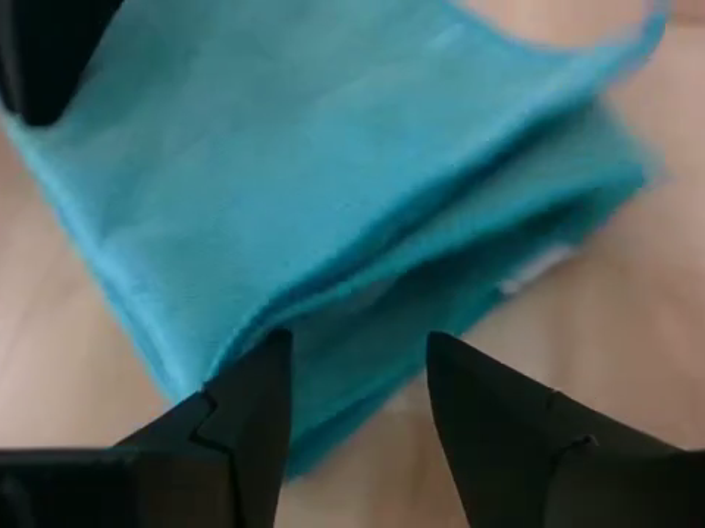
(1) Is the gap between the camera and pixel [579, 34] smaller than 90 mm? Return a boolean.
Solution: False
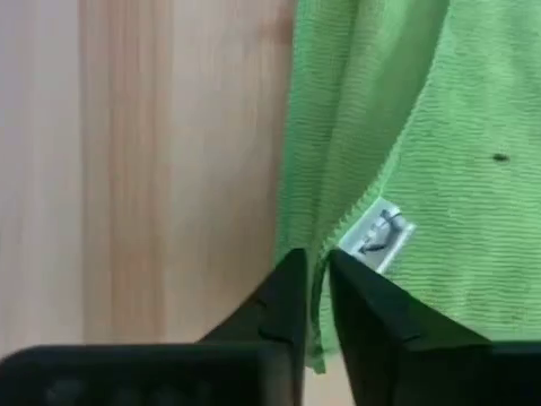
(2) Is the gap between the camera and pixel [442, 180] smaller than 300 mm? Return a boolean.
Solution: True
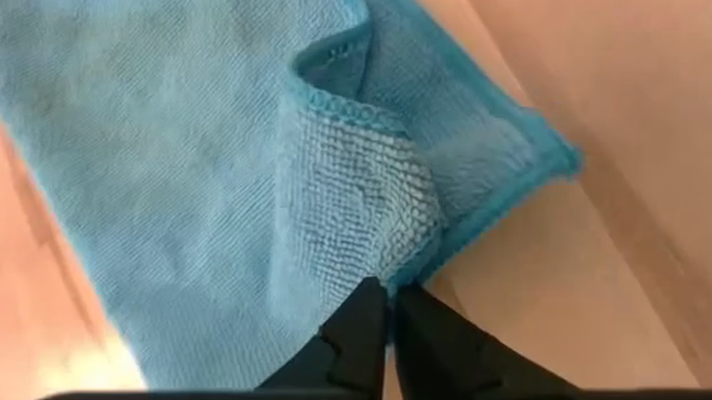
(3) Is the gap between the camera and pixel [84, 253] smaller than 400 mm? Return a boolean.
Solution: True
